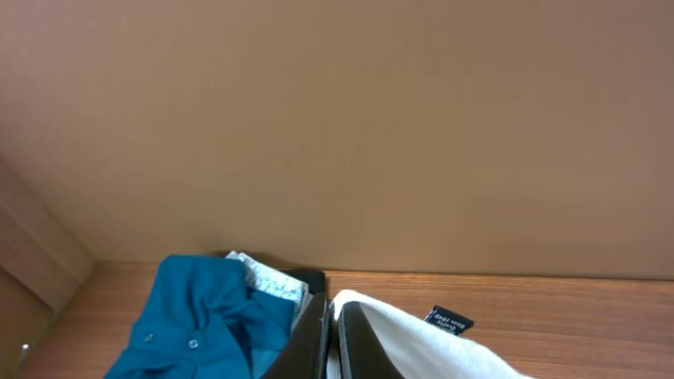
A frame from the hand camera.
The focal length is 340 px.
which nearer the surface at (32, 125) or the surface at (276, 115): the surface at (276, 115)
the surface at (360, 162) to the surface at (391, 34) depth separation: 11.5 cm
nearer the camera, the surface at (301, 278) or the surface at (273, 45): the surface at (273, 45)
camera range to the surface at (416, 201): 48.1 cm
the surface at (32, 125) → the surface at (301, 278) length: 45.8 cm
